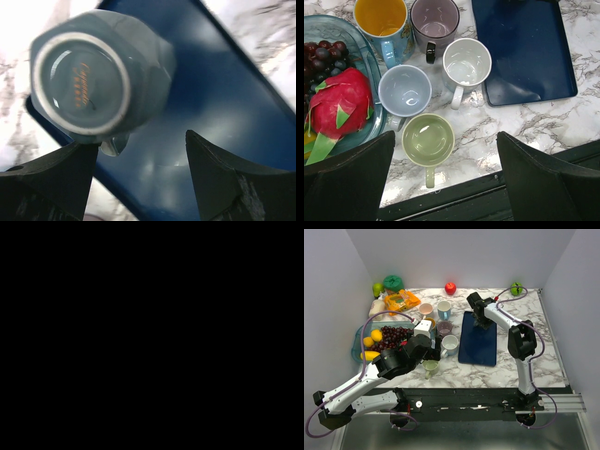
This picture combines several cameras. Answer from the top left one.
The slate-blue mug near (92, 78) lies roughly 7.3 cm from the fingertips.
